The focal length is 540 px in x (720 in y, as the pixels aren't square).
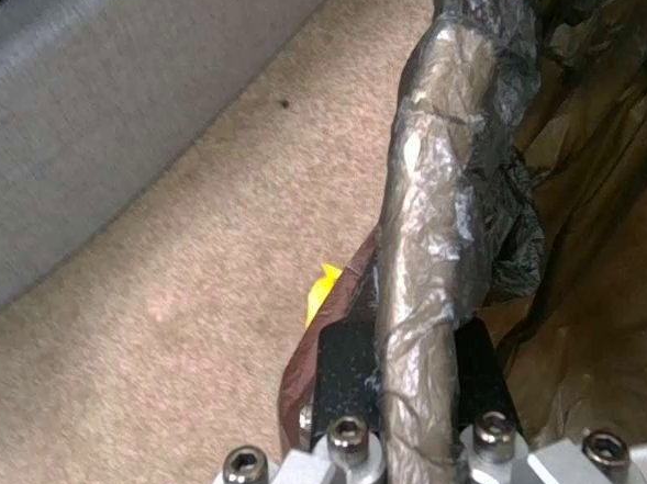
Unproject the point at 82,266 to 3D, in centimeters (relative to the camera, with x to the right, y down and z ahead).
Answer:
(-21.7, 1.7, 49.6)

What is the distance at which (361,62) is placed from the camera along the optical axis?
54.4cm

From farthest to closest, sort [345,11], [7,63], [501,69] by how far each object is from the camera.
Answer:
[345,11], [7,63], [501,69]

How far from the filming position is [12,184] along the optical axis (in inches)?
17.13

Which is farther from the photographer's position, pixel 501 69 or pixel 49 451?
pixel 49 451

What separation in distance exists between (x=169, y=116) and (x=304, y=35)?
0.161m

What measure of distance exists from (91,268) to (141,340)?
7.6 centimetres

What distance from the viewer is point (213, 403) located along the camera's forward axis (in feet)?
1.434

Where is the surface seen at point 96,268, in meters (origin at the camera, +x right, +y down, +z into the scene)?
(-0.204, 0.018, 0.493)

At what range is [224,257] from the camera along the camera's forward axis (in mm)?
484

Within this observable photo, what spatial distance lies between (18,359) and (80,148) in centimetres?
15.0

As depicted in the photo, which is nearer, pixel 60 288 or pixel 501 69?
pixel 501 69

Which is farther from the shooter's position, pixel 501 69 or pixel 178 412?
pixel 178 412

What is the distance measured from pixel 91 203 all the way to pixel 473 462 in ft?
1.496

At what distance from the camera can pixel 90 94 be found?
0.431 metres

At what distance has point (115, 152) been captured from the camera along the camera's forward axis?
0.471m

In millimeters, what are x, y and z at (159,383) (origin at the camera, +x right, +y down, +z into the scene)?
(-135, 88, 448)

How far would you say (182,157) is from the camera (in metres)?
0.519

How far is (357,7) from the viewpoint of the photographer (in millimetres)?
576

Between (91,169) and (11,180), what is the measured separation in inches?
2.34

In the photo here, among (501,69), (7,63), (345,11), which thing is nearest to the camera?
(501,69)

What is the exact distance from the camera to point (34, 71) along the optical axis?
40.0cm

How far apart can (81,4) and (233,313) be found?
8.28 inches
